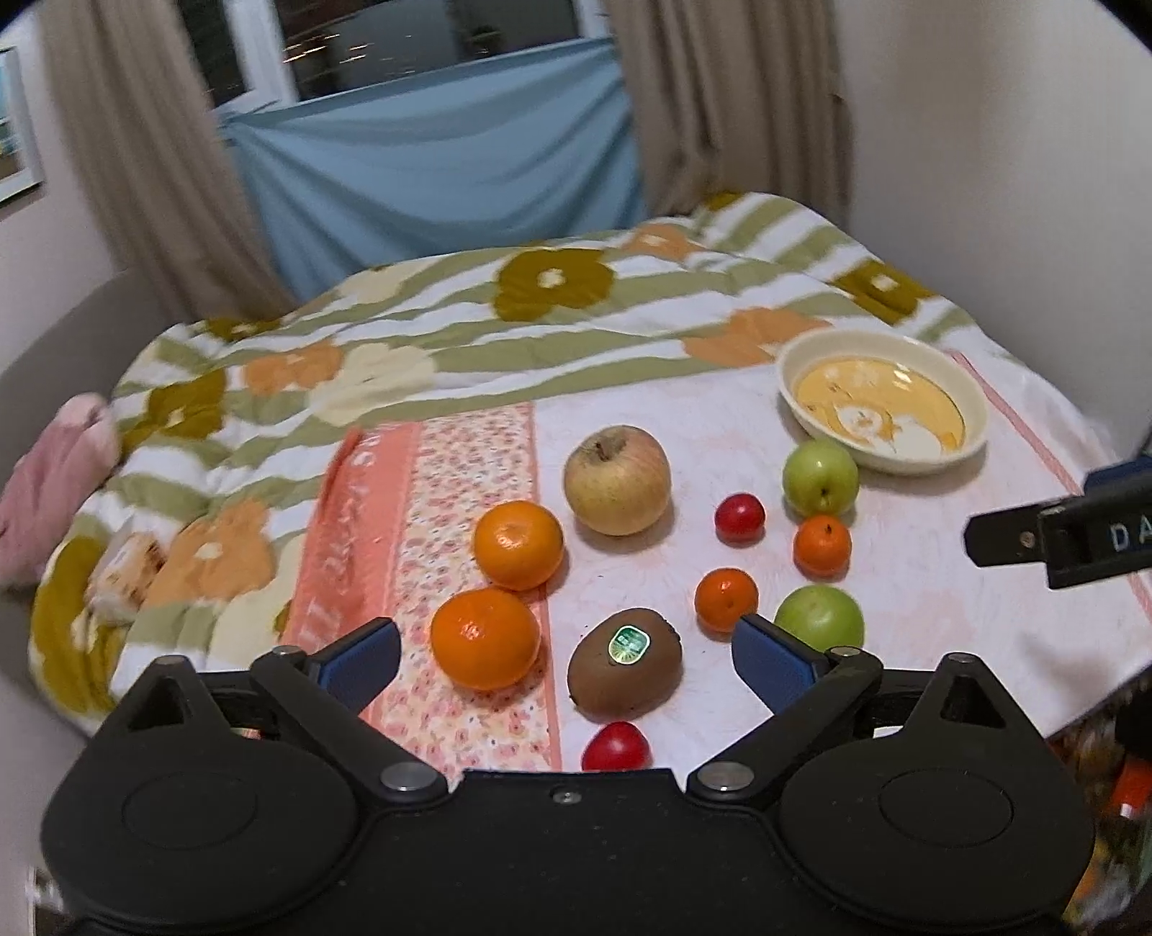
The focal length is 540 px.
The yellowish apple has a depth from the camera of 331 millimetres.
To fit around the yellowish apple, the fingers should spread 69 millimetres.
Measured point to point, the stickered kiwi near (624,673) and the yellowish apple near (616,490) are 116 millimetres apart.
